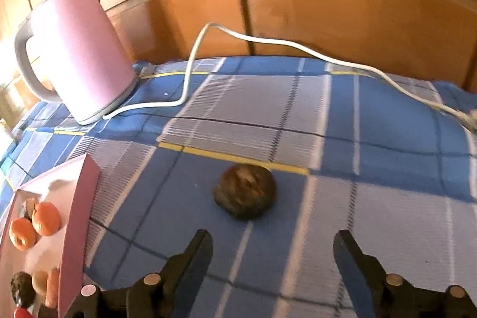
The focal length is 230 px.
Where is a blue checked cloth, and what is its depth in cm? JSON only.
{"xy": [448, 206], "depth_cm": 16.6}
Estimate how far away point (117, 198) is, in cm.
19.5
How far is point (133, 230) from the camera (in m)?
0.175
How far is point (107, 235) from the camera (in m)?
0.169
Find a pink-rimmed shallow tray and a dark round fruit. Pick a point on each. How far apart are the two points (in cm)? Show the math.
Pink-rimmed shallow tray: pixel (74, 196), depth ≈ 16.3 cm
Dark round fruit: pixel (244, 190), depth ≈ 17.1 cm
Offset across the image ≈ 17.1 cm
Depth offset = 17.1 − 16.3 = 0.8 cm
Total distance = √(offset across the image² + depth offset²) = √(17.1² + 0.8²) = 17.1 cm
